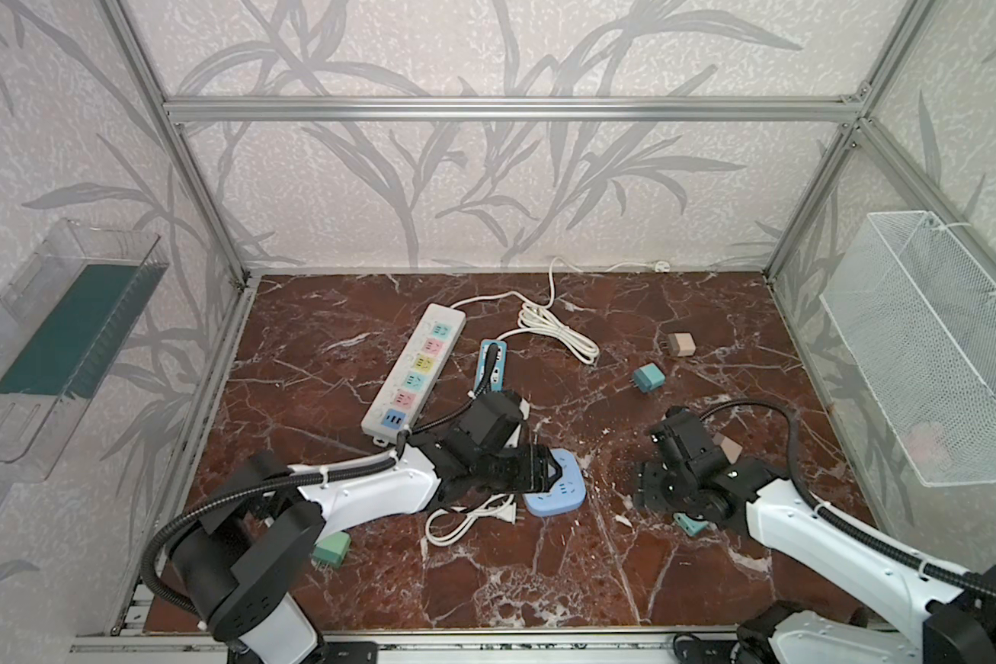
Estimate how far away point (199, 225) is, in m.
1.13
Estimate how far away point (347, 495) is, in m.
0.52
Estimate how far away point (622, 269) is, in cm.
127.7
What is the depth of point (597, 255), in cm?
126.4
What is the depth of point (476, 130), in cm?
103.2
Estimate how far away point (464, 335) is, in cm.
113.6
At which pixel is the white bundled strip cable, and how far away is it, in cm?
(536, 318), 112.3 cm
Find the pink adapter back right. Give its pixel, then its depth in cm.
(680, 343), 109.0 cm
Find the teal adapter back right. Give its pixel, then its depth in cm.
(648, 377), 104.2 cm
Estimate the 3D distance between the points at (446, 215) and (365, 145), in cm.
22.4
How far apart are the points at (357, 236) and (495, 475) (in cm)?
68.2
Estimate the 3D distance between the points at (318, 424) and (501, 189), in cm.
57.6
